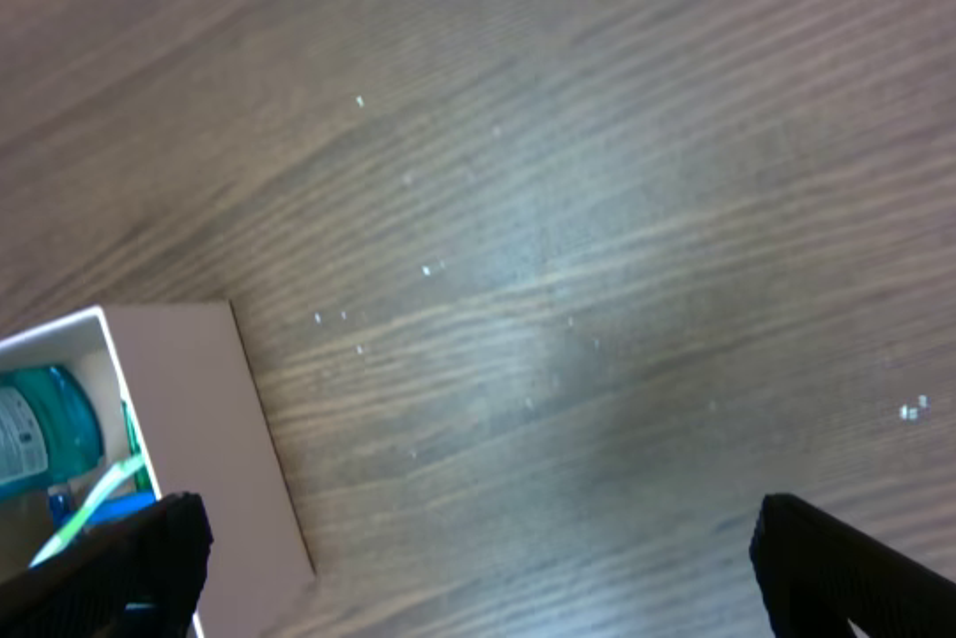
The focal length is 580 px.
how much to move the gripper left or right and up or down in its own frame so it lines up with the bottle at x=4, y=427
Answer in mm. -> Move the gripper 276 millimetres to the left and 126 millimetres down.
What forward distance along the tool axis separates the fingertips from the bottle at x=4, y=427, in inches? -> The bottle at x=4, y=427 is 8.0 inches ahead.
